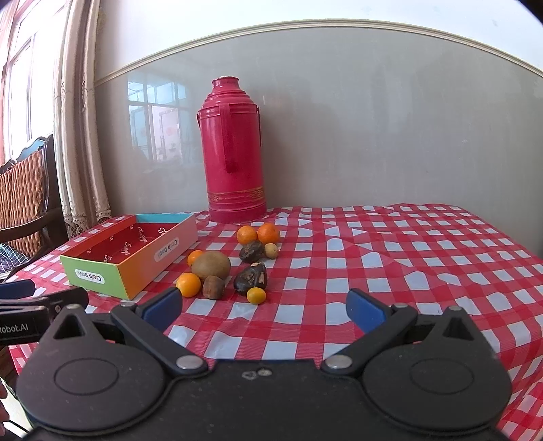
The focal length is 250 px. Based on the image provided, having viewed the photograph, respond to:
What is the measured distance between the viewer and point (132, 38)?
0.584 metres

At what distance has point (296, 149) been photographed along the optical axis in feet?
2.012

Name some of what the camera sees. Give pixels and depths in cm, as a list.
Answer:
- checked tablecloth (407, 272): 28.8 cm

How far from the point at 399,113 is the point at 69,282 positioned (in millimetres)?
788

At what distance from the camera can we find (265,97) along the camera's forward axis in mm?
584

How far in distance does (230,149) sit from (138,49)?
1.841 ft

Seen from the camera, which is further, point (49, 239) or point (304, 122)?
point (49, 239)

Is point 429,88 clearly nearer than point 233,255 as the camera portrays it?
No

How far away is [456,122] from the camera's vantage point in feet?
1.606

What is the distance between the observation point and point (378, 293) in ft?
0.868

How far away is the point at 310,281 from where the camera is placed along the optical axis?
30.9 cm

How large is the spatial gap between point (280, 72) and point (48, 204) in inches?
35.79

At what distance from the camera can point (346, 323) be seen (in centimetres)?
22.6

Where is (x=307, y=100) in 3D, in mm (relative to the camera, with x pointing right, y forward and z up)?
(105, 567, 321)

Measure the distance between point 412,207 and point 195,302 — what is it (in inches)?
21.68

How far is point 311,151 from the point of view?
607 millimetres

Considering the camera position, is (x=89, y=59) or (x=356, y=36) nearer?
(x=356, y=36)

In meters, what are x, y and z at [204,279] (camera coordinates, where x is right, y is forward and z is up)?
(-0.075, 0.302, -0.062)
